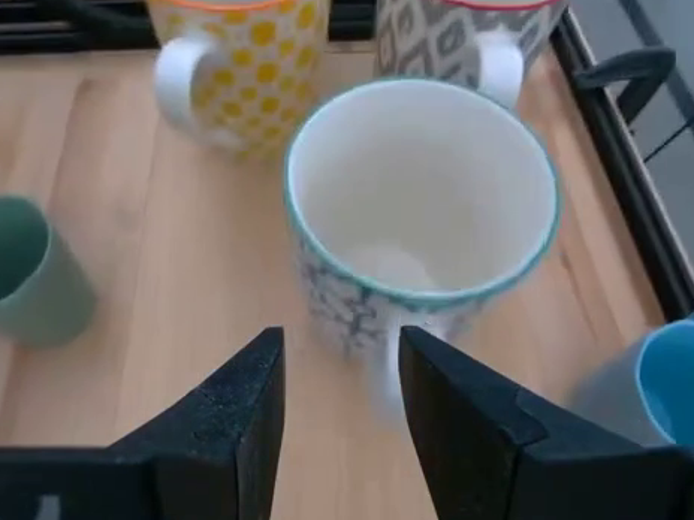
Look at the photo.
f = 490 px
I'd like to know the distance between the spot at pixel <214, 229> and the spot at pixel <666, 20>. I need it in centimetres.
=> They're about 231.7 centimetres apart.
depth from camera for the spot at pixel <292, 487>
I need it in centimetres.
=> About 33.7 centimetres from the camera.
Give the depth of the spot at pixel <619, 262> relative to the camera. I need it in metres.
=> It's about 0.445 metres away.
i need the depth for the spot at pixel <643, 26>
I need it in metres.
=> That's 2.009 metres.
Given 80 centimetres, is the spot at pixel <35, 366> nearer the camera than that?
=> yes
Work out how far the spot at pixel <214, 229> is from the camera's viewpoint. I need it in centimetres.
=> Close to 42.7 centimetres.
